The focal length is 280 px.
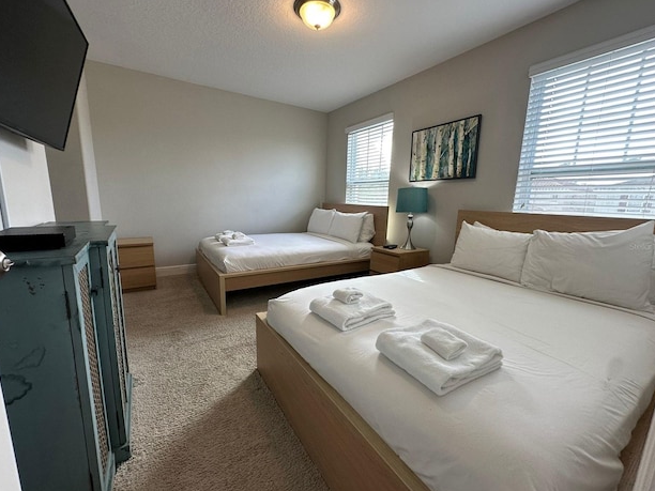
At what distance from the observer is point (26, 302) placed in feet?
2.50

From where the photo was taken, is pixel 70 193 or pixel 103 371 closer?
pixel 103 371

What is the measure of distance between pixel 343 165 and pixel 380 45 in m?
1.97

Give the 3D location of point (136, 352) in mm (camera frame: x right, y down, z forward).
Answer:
(-1395, 784, 2034)

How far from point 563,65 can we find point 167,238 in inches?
173

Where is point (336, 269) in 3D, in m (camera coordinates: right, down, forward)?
(0.11, 0.28, 3.28)

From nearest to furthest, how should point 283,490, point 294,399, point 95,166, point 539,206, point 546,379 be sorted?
1. point 546,379
2. point 283,490
3. point 294,399
4. point 539,206
5. point 95,166

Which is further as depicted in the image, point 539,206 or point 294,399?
point 539,206

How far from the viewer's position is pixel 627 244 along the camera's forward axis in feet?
5.10

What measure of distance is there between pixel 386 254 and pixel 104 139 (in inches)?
138

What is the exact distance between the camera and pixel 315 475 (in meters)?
1.18

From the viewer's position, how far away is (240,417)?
4.82 ft

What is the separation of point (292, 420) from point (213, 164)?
3.52 metres

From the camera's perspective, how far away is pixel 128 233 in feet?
11.5

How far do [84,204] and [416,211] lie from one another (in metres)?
3.40

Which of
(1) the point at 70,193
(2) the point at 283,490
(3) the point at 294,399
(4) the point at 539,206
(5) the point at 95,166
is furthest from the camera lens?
(5) the point at 95,166

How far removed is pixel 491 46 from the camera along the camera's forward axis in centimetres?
242

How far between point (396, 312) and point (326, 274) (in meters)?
1.83

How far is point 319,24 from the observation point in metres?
2.05

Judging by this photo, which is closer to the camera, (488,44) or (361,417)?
(361,417)

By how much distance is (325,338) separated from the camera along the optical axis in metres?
1.21

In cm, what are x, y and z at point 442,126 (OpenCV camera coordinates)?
(118, -122, 286)

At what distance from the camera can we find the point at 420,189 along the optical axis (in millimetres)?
2987
